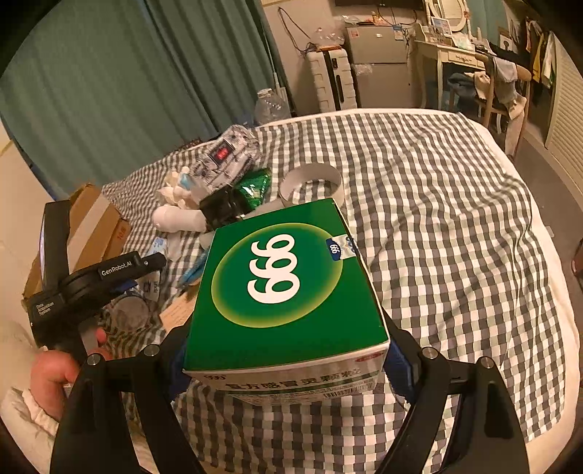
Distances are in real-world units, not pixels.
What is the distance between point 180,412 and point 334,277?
0.242m

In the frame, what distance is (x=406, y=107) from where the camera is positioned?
131.1 cm

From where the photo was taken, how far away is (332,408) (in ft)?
0.507

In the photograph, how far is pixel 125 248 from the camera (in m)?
0.375

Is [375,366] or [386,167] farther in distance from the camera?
[386,167]

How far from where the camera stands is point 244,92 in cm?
170.7

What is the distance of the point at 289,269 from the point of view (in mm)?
100

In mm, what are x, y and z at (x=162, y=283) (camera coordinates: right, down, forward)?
(-191, 55, 290)

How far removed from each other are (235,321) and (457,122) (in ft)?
1.576

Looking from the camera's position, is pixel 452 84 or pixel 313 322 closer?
pixel 313 322

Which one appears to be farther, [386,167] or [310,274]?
[386,167]

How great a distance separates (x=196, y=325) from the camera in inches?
3.50

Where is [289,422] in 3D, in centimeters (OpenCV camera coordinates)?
(-0.3, 16.1, 15.9)

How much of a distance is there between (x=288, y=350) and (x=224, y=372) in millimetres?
26

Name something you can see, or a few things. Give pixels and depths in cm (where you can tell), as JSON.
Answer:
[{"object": "bedspread", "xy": [437, 219], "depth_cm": 22.1}, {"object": "white paper ring", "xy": [313, 182]}, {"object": "fridge", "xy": [379, 62], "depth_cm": 104.9}]

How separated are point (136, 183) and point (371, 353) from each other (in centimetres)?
65.7

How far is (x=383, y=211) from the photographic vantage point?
249mm

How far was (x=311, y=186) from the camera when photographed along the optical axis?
30.8 centimetres
